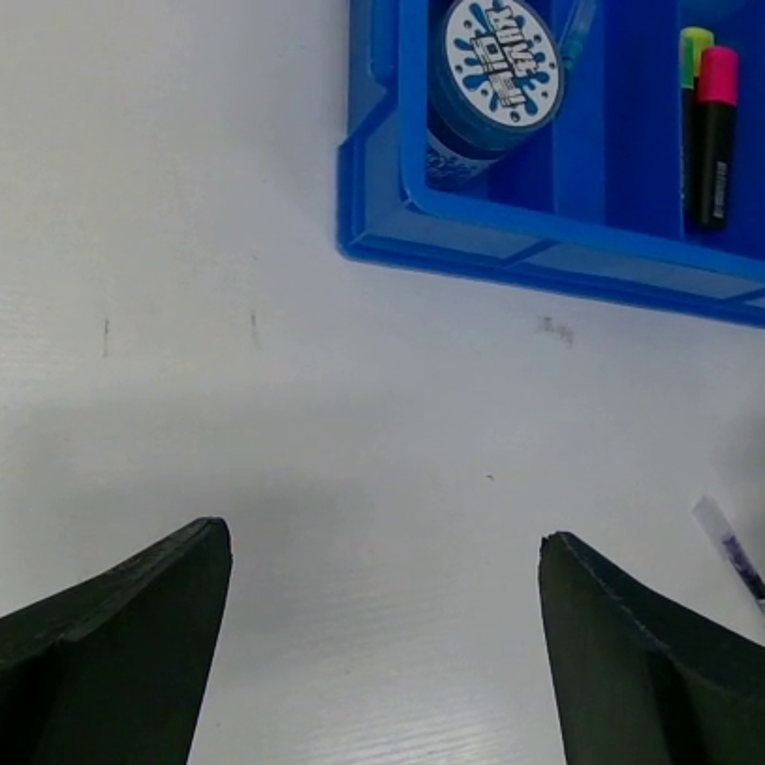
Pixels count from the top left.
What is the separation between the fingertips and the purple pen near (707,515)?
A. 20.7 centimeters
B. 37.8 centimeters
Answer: B. 37.8 centimeters
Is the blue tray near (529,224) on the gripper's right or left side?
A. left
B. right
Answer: B. right
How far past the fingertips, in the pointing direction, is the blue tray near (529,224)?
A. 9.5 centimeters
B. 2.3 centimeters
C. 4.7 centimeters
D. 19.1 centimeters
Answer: D. 19.1 centimeters
